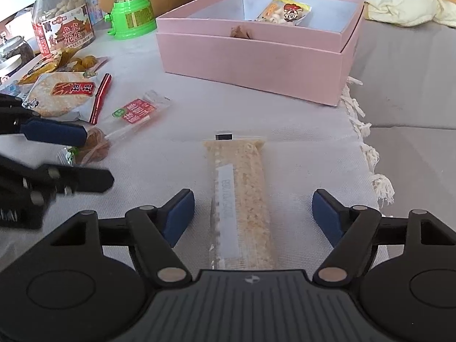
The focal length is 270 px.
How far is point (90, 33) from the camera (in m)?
0.424
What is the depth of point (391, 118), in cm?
36.8
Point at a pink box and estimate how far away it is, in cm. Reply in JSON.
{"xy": [254, 66], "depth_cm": 24.1}
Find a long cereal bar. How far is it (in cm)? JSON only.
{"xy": [239, 198], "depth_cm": 13.1}
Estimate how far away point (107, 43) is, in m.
0.406
